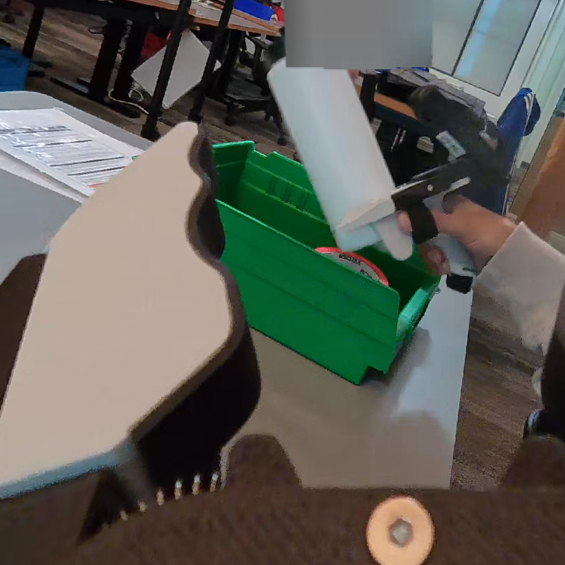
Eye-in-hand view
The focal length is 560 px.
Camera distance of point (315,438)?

456 mm

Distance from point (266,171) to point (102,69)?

3016 mm

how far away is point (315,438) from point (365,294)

112 mm

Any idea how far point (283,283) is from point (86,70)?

3958 mm

